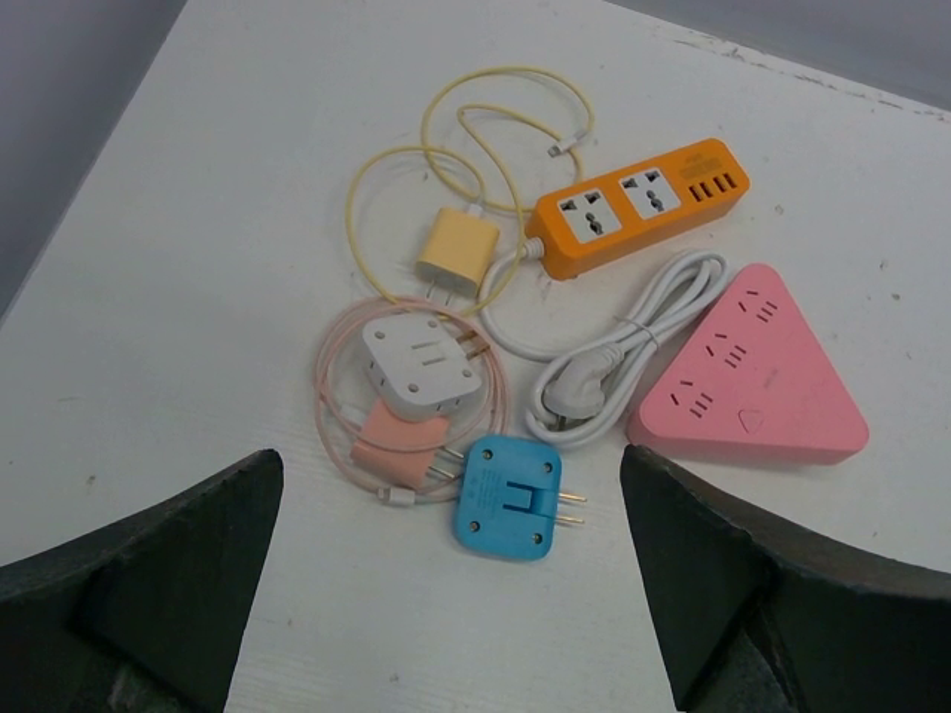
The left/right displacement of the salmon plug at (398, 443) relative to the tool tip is 3.7 centimetres to the left.
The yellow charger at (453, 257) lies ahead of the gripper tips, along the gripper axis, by 20.2 centimetres.
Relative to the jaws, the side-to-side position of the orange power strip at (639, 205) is 11.2 centimetres to the right.
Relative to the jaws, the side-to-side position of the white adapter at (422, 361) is 2.5 centimetres to the left.
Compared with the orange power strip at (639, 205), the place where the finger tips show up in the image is lower.
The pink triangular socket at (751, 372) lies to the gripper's right.
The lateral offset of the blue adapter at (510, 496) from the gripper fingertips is 2.3 centimetres to the right.
